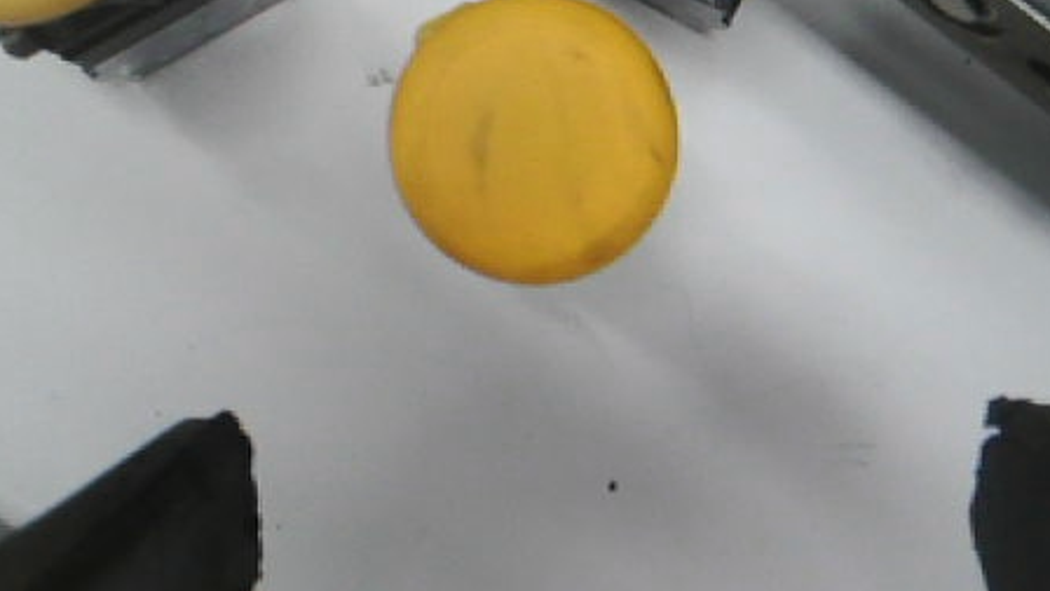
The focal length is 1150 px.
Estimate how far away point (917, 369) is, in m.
0.23
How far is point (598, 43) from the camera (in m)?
0.15
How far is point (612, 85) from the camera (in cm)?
15.1
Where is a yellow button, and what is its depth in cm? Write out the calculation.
Pixel: (533, 123)
Opposite edges: (392, 138), (676, 138)
Apparent size = 676 − 392 = 284 px
Physical size ≈ 3.7 cm
Distance = focal length × physical size ÷ apparent size = 1150 × 3.7 ÷ 284 = 15.0 cm
